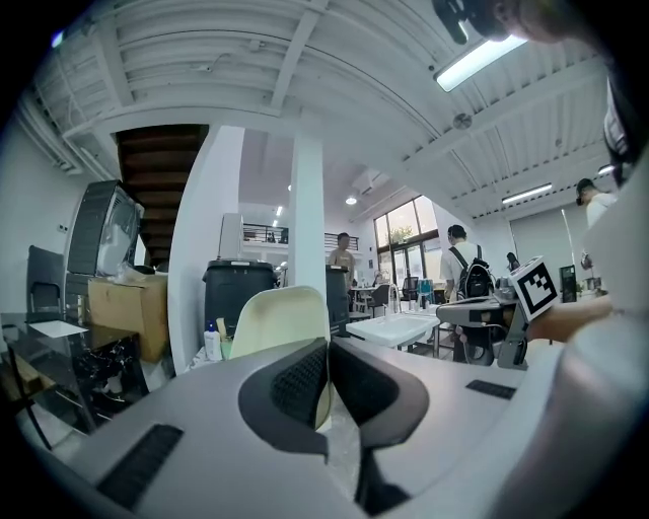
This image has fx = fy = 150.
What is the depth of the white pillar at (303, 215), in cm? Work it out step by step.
Physical size ≈ 23.5 cm
Edges: (290, 216), (323, 215)
Apparent size = sqrt((323 - 290)^2 + (216 - 215)^2) = 33 px
Distance from the camera = focal length * physical size / apparent size = 150 * 23.5 / 33 = 106.8 cm
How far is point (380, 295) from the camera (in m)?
2.802
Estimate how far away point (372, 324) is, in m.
1.190
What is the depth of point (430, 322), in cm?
108.4
